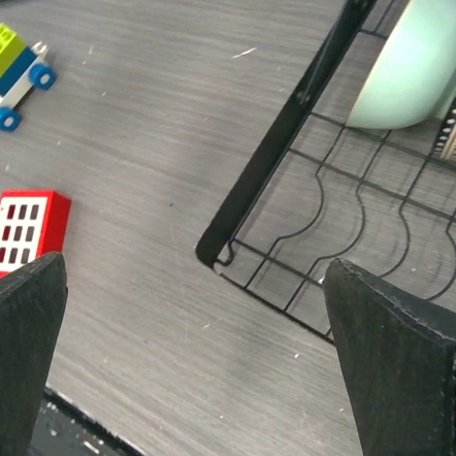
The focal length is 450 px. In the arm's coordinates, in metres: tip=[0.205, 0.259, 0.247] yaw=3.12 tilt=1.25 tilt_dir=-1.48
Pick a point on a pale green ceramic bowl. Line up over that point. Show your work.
Pale green ceramic bowl: at (415, 59)
Where the gripper would land: (293, 333)
Error right in the image ≈ 0.103 m
Error up in the image ≈ 0.152 m
Image right, in the arm's axes = (cos(yaw), sin(yaw)) = (cos(3.12), sin(3.12)) = (-1.000, 0.022)
Image up, in the arm's axes = (-sin(yaw), cos(yaw)) = (-0.022, -1.000)
Move = error right × image right + error up × image up = 0.103 × (-1.000, 0.022) + 0.152 × (-0.022, -1.000) = (-0.106, -0.150) m
New position = tip + move = (0.205, 0.259) + (-0.106, -0.150) = (0.099, 0.109) m
Distance to move = √((-0.106)² + (-0.150)²) = 0.184 m
Lined up before moving (within 0.02 m)? 0.184 ≥ 0.02, so no
